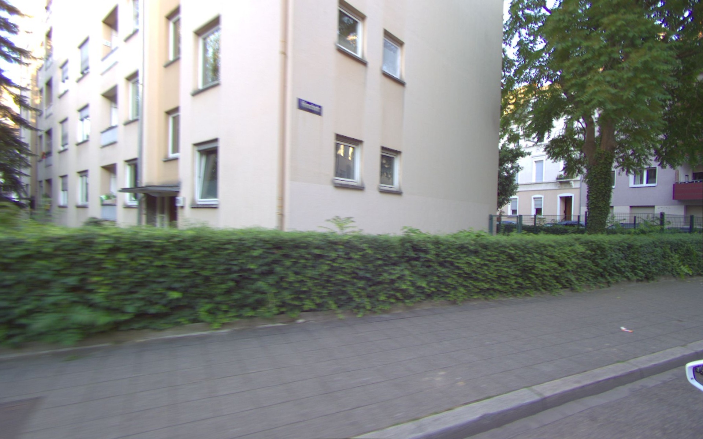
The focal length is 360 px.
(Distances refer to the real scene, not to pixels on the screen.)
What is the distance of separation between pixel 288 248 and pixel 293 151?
263 centimetres

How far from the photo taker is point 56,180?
19513 millimetres

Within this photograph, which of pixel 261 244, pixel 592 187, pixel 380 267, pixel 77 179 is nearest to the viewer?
pixel 261 244

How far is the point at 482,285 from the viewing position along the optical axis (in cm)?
644

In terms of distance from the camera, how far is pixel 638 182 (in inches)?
1081

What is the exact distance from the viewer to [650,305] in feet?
19.6

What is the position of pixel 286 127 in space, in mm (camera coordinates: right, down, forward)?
(-1269, -1702, 6728)

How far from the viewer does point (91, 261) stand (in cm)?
378

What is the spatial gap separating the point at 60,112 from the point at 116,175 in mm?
9599

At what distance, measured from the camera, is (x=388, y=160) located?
9.62m

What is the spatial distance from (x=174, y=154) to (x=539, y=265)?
32.2 ft

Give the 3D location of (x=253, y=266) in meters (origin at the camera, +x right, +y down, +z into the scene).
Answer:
(-1.28, 0.54, 4.57)

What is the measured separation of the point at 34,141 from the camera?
23.4 meters

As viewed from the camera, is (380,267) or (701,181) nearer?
(380,267)

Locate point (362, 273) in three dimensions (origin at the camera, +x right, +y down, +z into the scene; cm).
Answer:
(12, 73, 534)

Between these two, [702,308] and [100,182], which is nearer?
[702,308]

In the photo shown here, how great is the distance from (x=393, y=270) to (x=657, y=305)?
4.58m

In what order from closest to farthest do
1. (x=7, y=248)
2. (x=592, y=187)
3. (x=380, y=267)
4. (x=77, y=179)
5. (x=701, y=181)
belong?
1. (x=7, y=248)
2. (x=380, y=267)
3. (x=592, y=187)
4. (x=77, y=179)
5. (x=701, y=181)

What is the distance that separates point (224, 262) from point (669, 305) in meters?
7.12

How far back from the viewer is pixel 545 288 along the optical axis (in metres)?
7.04

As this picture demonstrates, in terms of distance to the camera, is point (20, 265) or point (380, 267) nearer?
point (20, 265)

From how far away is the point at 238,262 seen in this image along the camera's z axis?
14.9 feet

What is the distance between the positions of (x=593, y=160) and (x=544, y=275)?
7.74 meters
